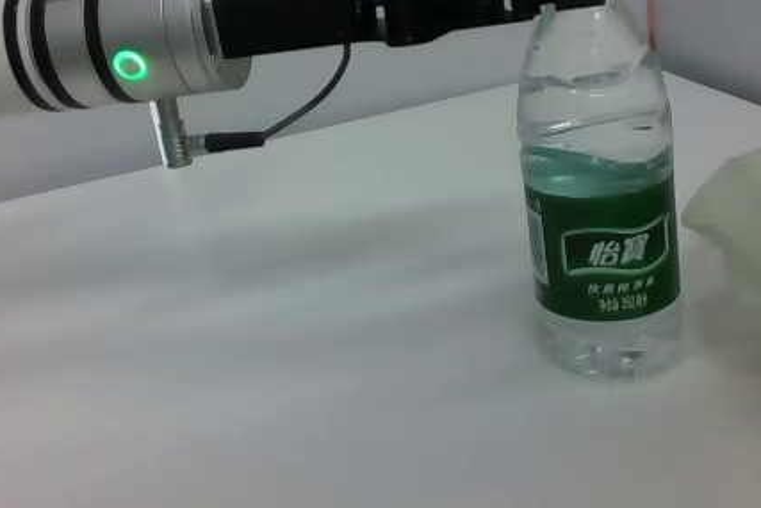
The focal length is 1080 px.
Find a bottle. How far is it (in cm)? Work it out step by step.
Pixel: (594, 114)
Opposite edges: (520, 155), (671, 146)
Size in pixels = √((671 − 520)² + (155 − 146)²) = 151 px
Real size ≈ 5.7 cm
Distance from the camera = focal length × real size ÷ size in pixels = 1080 × 5.7 ÷ 151 = 40.8 cm
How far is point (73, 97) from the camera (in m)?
0.433
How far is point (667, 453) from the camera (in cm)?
38.9
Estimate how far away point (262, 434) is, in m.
0.436
